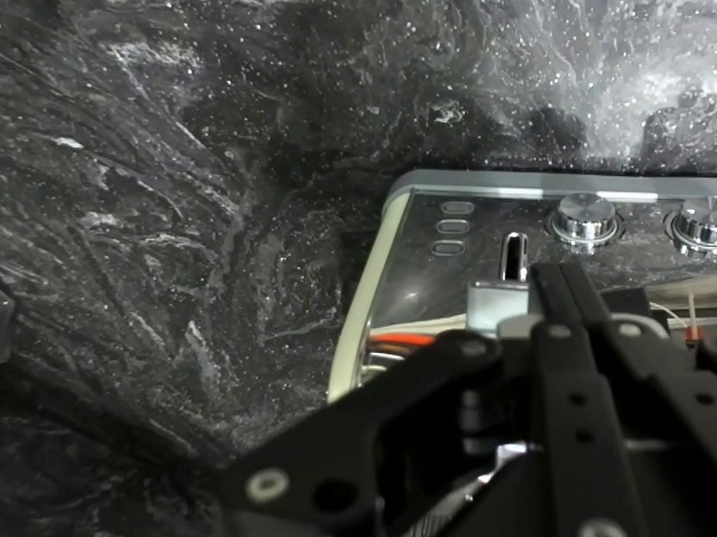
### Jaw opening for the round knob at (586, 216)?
0.031 m or so.

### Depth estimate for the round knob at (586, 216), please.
0.294 m from the camera.

